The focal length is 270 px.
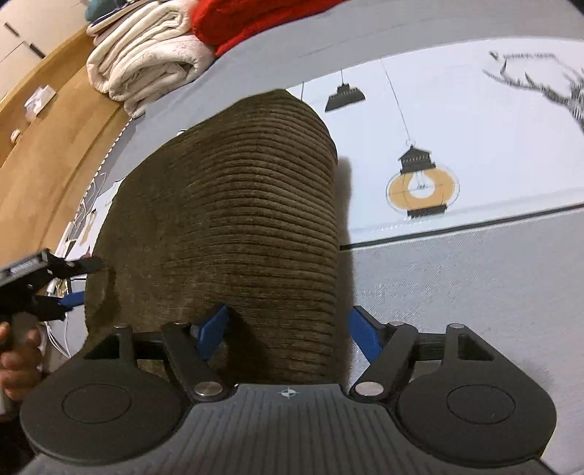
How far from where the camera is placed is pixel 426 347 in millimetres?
78

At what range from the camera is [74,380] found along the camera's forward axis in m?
0.047

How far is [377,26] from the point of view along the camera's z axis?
1.318ft

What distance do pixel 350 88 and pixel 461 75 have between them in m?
0.166

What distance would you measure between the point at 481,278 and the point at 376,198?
12.1 cm

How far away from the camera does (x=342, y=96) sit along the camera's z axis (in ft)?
1.126

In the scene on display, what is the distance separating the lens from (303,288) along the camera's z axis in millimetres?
148

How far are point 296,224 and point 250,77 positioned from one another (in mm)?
539

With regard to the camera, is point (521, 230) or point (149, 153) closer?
point (521, 230)

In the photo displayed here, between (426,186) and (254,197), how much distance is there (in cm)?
16.0

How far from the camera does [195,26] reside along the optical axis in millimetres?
627

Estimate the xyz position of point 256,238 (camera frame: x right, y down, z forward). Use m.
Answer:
(-0.019, -0.004, 0.151)

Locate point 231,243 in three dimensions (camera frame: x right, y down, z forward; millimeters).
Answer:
(-33, -1, 153)

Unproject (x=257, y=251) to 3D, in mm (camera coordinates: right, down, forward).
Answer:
(-18, 3, 150)

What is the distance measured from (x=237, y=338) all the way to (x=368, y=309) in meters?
0.110

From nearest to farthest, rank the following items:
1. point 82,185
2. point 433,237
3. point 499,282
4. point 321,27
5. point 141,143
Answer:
1. point 499,282
2. point 433,237
3. point 321,27
4. point 141,143
5. point 82,185

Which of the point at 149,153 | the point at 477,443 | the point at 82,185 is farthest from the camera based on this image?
the point at 82,185

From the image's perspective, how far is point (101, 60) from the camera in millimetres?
744

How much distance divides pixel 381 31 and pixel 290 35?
0.282 m

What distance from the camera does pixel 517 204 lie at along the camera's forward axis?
0.169 meters

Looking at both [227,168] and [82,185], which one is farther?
[82,185]

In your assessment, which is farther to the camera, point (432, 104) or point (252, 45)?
point (252, 45)

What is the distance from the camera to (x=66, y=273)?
8.66 inches
